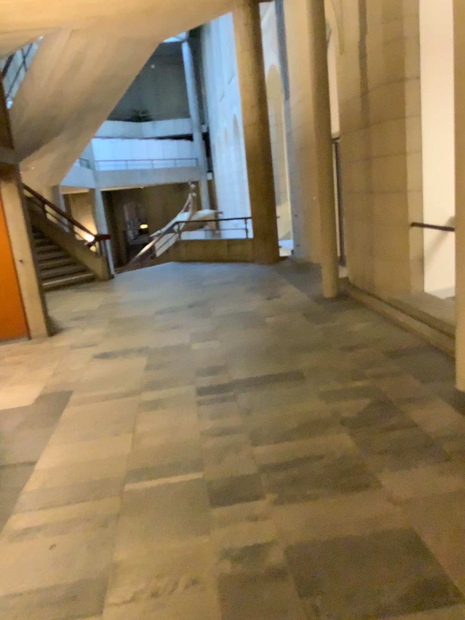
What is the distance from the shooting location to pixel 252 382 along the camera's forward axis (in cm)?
418

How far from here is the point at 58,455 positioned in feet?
10.9

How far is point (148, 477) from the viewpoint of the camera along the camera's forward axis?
9.64 feet

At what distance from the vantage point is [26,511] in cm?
275

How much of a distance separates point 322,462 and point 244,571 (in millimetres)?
920

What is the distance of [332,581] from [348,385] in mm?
2038

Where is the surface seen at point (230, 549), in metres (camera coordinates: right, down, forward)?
(-0.01, 1.10, 2.27)

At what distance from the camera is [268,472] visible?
2.86 meters

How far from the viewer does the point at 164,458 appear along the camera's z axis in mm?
3135

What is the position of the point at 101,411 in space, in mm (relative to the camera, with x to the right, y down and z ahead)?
(-996, 834, 3918)

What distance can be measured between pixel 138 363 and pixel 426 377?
2623 millimetres

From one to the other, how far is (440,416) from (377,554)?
140 cm

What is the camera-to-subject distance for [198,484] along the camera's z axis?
111 inches

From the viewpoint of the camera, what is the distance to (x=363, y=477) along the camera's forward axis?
8.89 ft

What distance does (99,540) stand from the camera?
2434mm

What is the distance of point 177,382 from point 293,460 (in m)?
1.65

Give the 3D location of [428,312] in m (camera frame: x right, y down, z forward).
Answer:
(1.92, 0.09, 4.97)

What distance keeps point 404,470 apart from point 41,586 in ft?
6.07
